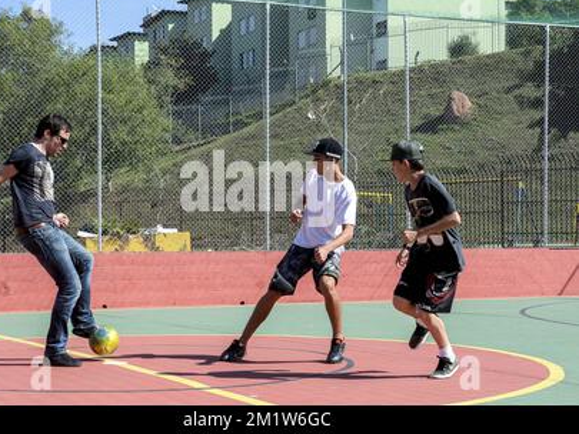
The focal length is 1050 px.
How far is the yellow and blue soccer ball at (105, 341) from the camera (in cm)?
914.8
